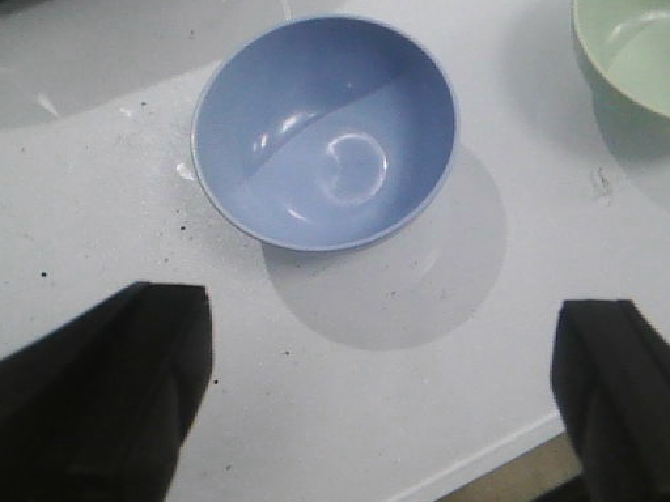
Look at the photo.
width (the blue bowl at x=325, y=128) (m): 0.132
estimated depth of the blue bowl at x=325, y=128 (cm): 37.3
